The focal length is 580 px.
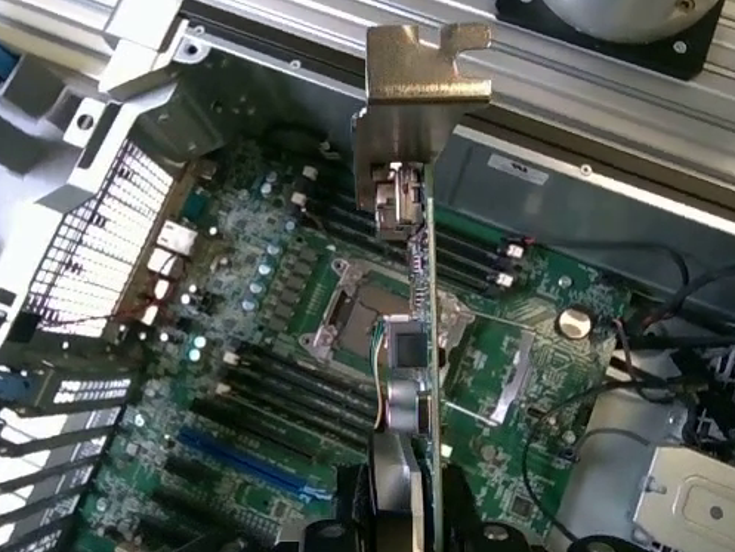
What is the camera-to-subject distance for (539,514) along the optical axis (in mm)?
372

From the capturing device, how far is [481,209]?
0.377 metres

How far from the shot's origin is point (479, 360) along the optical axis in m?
0.388

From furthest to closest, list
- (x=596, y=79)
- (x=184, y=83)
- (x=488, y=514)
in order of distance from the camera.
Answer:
(x=596, y=79), (x=488, y=514), (x=184, y=83)

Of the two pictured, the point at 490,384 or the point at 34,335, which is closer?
the point at 34,335

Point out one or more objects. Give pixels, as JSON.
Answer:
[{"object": "stamped silver metal end bracket", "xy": [428, 73]}]

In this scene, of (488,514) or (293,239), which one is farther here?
(293,239)

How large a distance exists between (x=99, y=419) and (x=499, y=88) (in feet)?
1.199

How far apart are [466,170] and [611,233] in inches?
3.40

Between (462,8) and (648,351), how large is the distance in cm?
29.2

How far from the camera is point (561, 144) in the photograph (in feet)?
0.831

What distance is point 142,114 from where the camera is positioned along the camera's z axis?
0.286 metres

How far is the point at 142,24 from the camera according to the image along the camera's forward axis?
0.888 ft

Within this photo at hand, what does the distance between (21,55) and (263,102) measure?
0.210 meters

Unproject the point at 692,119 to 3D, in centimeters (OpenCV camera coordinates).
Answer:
(24.1, -11.6, 43.1)

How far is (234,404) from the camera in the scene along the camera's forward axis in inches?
15.26

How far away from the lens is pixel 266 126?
38.0 centimetres

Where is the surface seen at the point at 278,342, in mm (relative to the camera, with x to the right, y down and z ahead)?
(-60, 45, 395)
